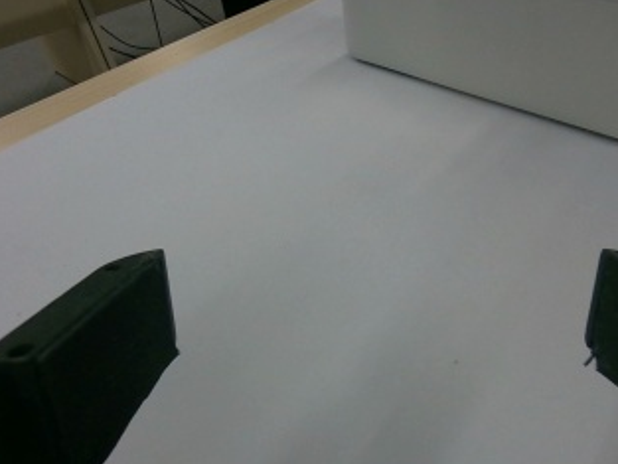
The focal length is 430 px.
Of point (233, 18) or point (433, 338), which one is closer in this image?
point (433, 338)

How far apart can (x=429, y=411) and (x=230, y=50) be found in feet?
1.311

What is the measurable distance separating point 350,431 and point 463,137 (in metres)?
0.229

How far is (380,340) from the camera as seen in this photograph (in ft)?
0.673

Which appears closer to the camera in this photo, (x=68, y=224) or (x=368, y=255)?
(x=368, y=255)

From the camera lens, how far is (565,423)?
0.558 feet

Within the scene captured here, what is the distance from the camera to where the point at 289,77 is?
39.7 cm

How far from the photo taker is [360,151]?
31.1cm

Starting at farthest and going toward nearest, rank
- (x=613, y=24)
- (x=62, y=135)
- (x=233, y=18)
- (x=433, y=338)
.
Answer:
(x=233, y=18), (x=62, y=135), (x=613, y=24), (x=433, y=338)

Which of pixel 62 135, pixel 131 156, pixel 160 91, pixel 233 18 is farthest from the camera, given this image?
pixel 233 18

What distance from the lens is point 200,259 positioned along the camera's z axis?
25.1 cm

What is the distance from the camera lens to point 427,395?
0.184m

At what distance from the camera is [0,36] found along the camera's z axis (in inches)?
55.91

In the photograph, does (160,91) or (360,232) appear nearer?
(360,232)

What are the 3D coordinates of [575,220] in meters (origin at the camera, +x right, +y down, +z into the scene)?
(0.162, -0.007, 0.247)

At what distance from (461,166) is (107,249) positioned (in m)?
0.232

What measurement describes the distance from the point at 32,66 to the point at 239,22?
194.4 centimetres

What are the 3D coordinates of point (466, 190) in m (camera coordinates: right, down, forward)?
(0.104, -0.027, 0.273)

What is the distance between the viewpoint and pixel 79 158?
329 millimetres

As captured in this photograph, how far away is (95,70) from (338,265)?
1.742m

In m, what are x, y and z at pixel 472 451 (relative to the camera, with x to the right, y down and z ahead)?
(0.066, 0.089, 0.167)

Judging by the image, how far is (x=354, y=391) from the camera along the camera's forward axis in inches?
7.44

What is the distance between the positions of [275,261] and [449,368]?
0.358 ft
